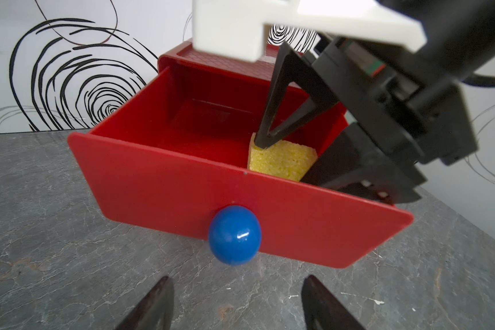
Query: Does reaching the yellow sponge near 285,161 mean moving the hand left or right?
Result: Right.
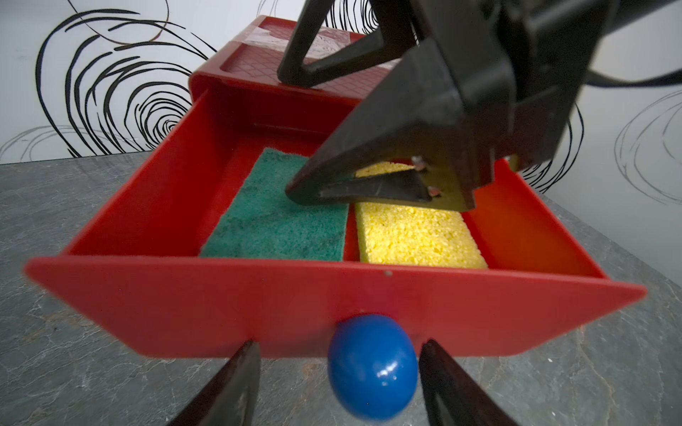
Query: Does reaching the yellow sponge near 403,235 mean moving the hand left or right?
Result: Right.
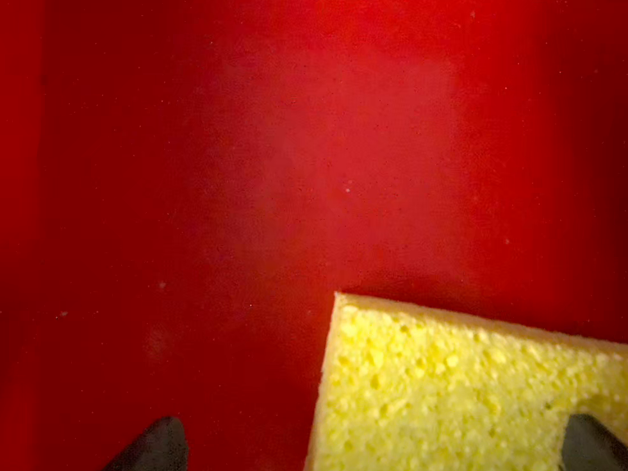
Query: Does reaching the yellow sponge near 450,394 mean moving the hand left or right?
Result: Right.
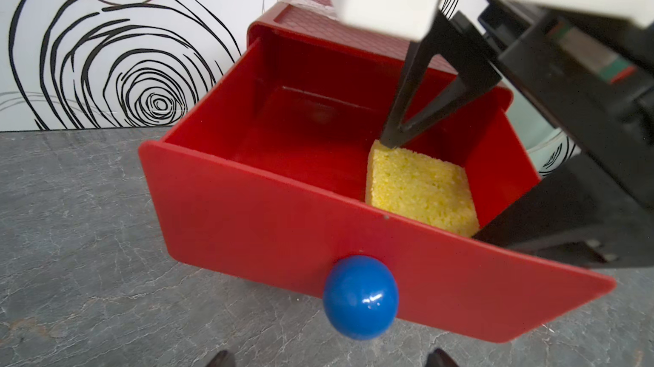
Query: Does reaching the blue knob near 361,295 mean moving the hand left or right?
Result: Right.
